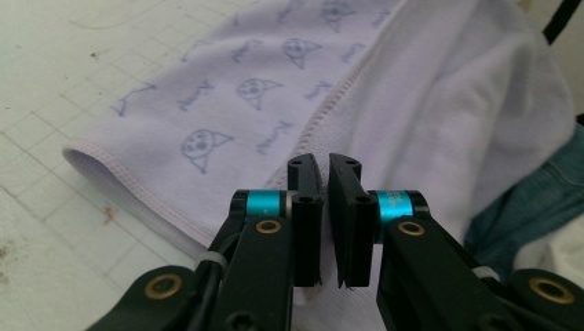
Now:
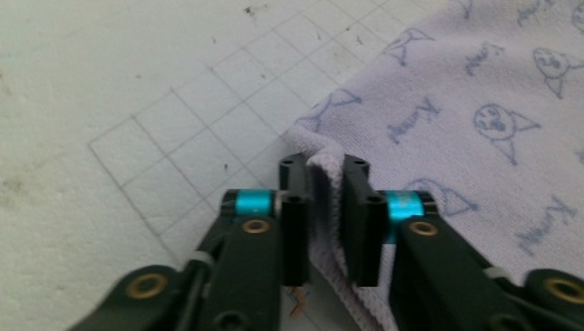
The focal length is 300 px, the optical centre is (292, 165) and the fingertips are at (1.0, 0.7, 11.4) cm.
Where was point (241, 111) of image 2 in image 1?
[82, 116]
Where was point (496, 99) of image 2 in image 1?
[255, 75]
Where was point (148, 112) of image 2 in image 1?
[13, 128]
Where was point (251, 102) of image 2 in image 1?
[90, 110]
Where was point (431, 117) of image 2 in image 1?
[208, 92]
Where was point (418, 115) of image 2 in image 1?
[199, 92]
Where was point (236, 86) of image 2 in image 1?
[80, 102]
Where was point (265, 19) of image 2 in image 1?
[105, 59]
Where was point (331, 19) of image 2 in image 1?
[154, 51]
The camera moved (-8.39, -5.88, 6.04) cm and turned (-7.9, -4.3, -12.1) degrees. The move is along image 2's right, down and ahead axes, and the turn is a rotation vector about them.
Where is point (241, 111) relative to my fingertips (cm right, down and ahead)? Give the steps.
Match in image 1: (82, 116)
Lens distortion: small
With the camera's turn undone = (82, 116) rotated by (7.9, 4.3, 12.1) degrees = (125, 35)
Parallax in x = 125 − 241 = -116 px
Pixels from centre = 125 − 292 = -167 px
Depth = (focal length × move right − pixels from centre × move ahead) ÷ parallax = (300 × (-8.39) − (-167) × 6.04) ÷ (-116) = (-2517 − (-1008.68)) ÷ (-116) = -1508.32 ÷ (-116) = 13.0 cm
Right of the camera = (x − centre x) × depth ÷ focal length = (241 − 292) × 13.0 ÷ 300 = -2.2 cm
Down from the camera = (y − centre y) × depth ÷ focal length = (111 − 165) × 13.0 ÷ 300 = -2.3 cm
From the fingertips = (right, down, depth) − fingertips = (-2.2, -2.3, 13.0) − (1.0, 0.7, 11.4) = (-3.2, -3.0, 1.6) cm
Is that point where the fingertips would close? no
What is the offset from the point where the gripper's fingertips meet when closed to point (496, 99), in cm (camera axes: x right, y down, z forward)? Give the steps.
Match in image 1: (255, 75)
Lens distortion: small
With the camera's turn undone = (255, 75) rotated by (7.9, 4.3, 12.1) degrees = (301, 25)
Parallax in x = 301 − 496 = -195 px
Pixels from centre = 301 − 292 = 9 px
Depth = (focal length × move right − pixels from centre × move ahead) ÷ parallax = (300 × (-8.39) − 9 × 6.04) ÷ (-195) = (-2517 − 54.36) ÷ (-195) = -2571.36 ÷ (-195) = 13.2 cm
Right of the camera = (x − centre x) × depth ÷ focal length = (496 − 292) × 13.2 ÷ 300 = 9.0 cm
Down from the camera = (y − centre y) × depth ÷ focal length = (99 − 165) × 13.2 ÷ 300 = -2.9 cm
From the fingertips = (right, down, depth) − fingertips = (9.0, -2.9, 13.2) − (1.0, 0.7, 11.4) = (8.0, -3.6, 1.8) cm
Is that point where the fingertips would close? no
